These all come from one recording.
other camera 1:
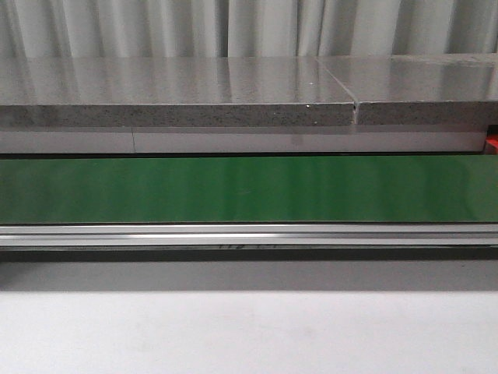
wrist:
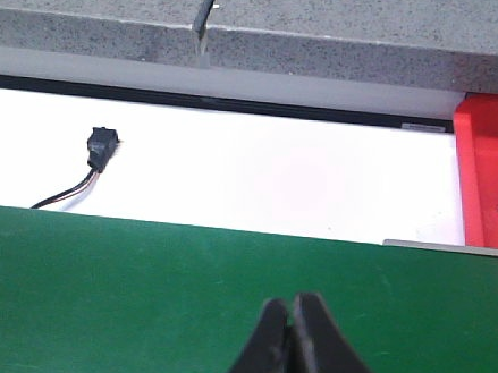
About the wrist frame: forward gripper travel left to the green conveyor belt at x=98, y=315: 16.6cm
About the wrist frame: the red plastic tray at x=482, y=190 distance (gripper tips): 37.2cm
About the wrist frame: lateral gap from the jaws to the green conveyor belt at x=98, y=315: 10.8cm to the left
